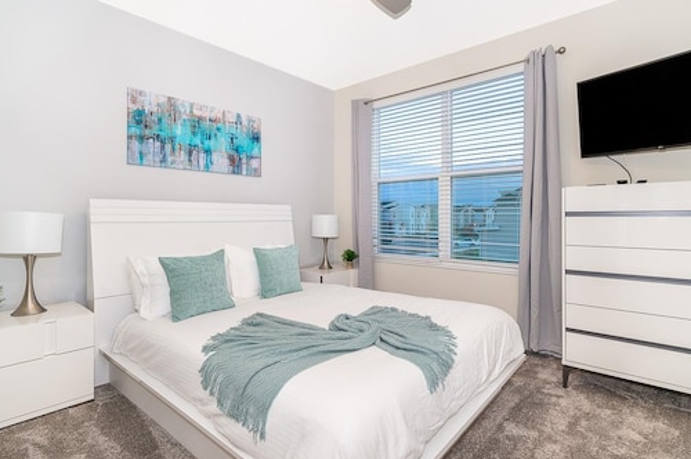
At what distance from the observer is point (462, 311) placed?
247cm

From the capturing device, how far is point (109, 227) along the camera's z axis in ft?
9.11

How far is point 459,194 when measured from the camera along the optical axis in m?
3.86

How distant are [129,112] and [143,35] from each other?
2.19 ft

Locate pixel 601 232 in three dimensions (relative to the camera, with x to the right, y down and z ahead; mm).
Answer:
(1717, 18, 2497)

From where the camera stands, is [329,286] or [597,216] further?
[329,286]

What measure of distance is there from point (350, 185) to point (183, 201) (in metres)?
1.99

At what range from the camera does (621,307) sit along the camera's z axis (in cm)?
244

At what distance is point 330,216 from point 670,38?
3235mm

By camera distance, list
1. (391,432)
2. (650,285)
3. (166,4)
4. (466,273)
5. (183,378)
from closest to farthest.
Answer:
(391,432), (183,378), (650,285), (166,4), (466,273)

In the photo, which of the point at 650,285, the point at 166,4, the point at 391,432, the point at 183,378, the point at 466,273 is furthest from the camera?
the point at 466,273

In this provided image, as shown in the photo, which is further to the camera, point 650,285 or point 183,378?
point 650,285

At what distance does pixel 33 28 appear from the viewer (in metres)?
2.55

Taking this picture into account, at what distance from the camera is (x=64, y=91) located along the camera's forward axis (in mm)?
2702

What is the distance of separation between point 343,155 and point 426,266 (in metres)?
1.73

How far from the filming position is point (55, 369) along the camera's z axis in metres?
2.38

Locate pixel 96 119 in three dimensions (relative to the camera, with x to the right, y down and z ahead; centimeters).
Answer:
(-189, -84, 285)

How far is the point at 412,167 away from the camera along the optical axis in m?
4.20

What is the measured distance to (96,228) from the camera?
2724mm

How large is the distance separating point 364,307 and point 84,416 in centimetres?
180

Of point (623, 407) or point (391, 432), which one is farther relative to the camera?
point (623, 407)

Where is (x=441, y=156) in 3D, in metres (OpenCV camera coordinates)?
(1.02, -0.78, 3.94)

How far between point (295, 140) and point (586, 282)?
316 cm
